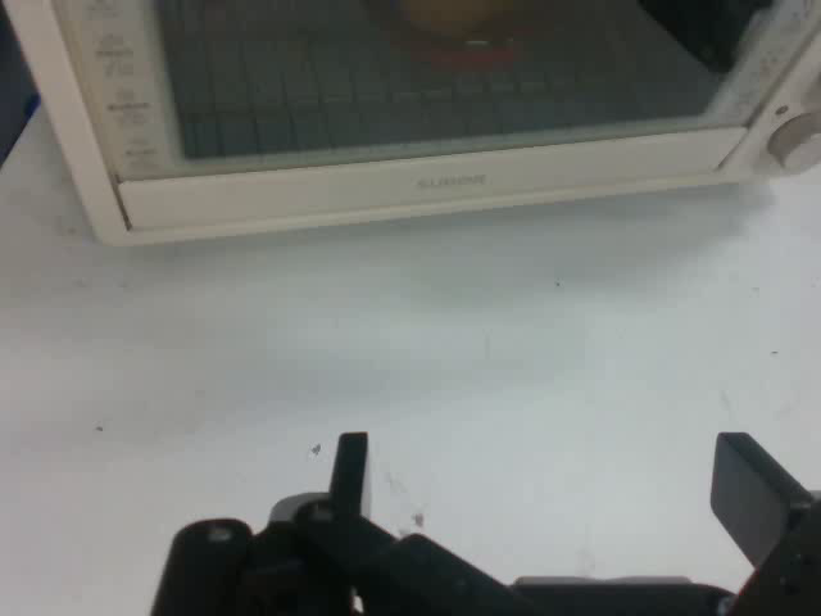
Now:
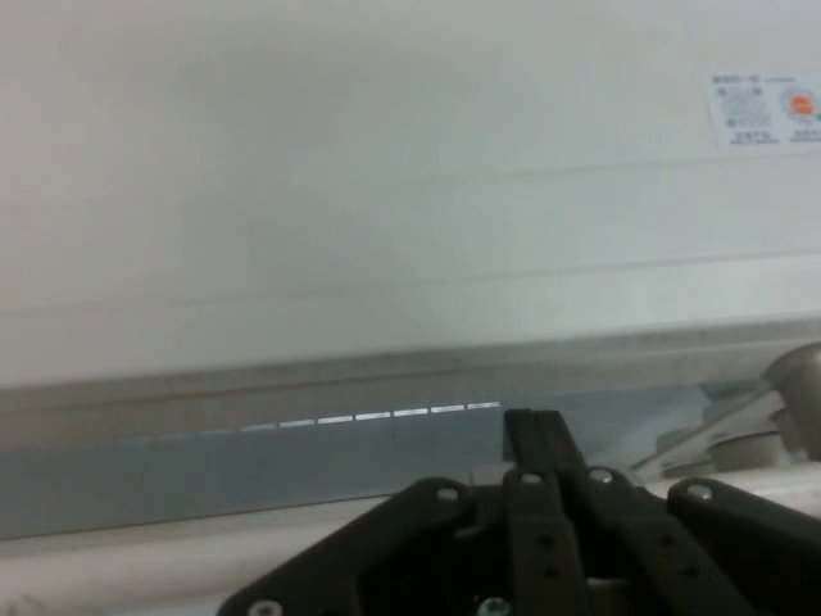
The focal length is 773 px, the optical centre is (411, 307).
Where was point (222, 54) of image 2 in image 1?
out of view
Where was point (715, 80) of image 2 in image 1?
out of view
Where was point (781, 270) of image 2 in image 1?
out of view
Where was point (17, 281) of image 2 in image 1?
out of view
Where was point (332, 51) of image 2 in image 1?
out of view
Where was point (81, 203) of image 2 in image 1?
out of view
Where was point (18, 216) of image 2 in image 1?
out of view
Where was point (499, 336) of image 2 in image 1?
out of view
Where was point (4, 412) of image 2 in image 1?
out of view
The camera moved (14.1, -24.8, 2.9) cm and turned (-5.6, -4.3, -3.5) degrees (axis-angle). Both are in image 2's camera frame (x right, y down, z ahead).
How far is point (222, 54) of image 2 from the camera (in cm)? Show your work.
Match in image 1: out of view, so can't triangulate
Depth ≈ 24.7 cm
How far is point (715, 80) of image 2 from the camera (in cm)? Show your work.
Match in image 1: out of view, so can't triangulate
Depth ≈ 26.5 cm
